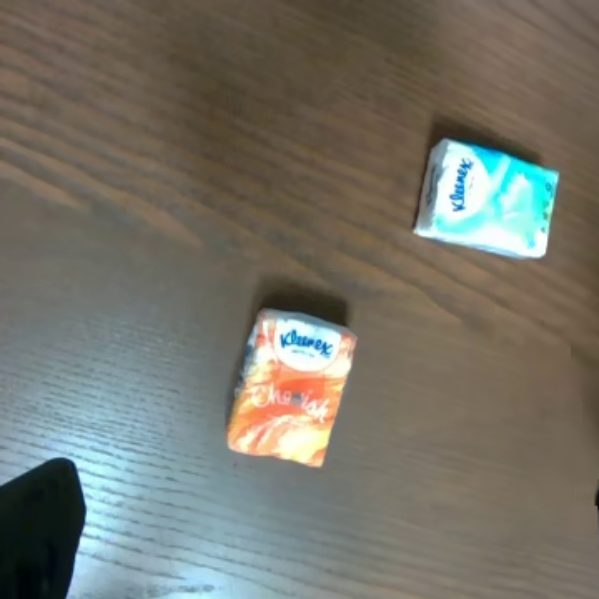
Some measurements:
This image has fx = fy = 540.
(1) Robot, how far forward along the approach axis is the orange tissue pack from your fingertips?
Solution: 162 mm.
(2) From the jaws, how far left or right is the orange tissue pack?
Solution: Left: 23 mm.
